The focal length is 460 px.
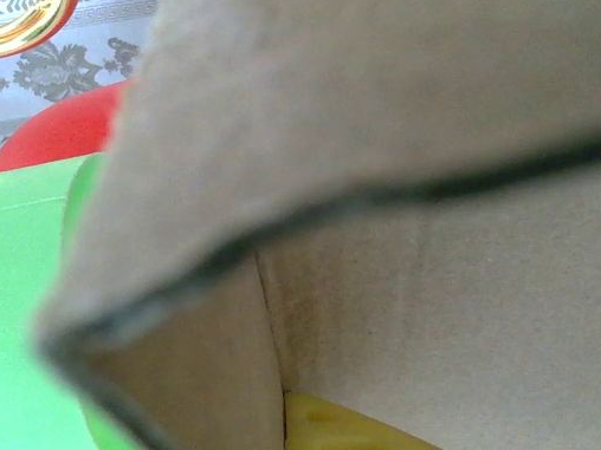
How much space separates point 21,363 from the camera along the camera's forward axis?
82mm

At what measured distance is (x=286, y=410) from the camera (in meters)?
0.081

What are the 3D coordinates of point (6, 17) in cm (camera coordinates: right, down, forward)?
(-22.3, -15.8, 34.1)

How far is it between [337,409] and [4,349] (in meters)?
0.062

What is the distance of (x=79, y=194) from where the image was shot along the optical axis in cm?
9.2

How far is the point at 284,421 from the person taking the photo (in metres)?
0.077

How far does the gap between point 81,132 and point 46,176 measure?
0.384ft

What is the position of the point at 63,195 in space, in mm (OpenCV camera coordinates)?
(-47, -6, 89)

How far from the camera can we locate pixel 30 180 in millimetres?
96

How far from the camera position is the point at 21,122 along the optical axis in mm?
412

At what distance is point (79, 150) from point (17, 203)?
0.120 m

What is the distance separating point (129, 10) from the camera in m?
0.356

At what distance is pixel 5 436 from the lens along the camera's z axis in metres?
0.089

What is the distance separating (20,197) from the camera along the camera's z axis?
3.54 inches

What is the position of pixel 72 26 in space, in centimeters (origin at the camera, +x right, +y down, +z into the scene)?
(-17.9, -15.7, 35.7)
